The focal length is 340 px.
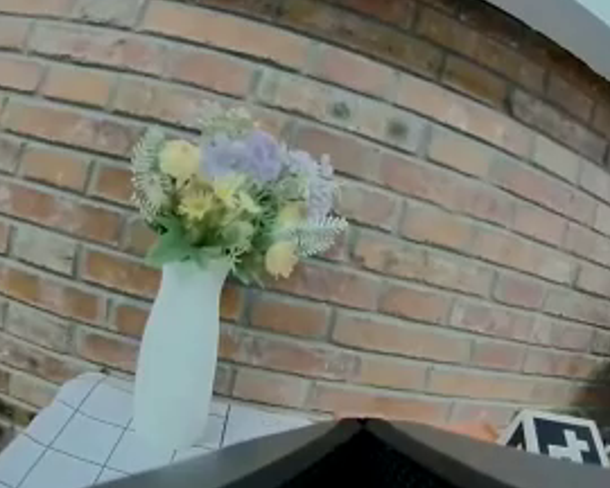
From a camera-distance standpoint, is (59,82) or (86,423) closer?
(86,423)

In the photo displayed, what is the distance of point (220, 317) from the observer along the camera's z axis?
0.465 meters

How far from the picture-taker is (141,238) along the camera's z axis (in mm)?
445

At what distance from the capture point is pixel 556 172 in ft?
1.534

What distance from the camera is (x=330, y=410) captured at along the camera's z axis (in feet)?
1.616

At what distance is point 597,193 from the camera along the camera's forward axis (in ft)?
1.565

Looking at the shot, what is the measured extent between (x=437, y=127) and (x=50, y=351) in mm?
659

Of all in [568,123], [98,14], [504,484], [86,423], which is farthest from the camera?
[568,123]

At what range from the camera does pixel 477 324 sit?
492 millimetres

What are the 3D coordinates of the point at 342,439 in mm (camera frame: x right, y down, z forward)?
(10, 59, 93)

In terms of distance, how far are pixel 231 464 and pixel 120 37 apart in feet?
1.729

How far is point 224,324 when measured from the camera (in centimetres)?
46.6

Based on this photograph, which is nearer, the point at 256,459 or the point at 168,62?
the point at 256,459

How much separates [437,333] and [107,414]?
1.543 feet

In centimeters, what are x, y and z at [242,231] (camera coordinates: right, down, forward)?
(-6.0, -1.2, 33.2)

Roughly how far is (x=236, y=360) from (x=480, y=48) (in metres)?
0.589

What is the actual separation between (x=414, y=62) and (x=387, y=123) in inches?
3.98

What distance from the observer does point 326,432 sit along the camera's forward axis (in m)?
0.097

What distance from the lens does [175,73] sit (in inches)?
16.57

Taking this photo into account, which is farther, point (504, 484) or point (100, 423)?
point (100, 423)

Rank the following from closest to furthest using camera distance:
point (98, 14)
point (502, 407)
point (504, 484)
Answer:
point (504, 484) → point (98, 14) → point (502, 407)

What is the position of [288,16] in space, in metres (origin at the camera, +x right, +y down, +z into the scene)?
(-0.031, -0.307, 0.418)

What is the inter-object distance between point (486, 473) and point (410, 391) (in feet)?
1.600
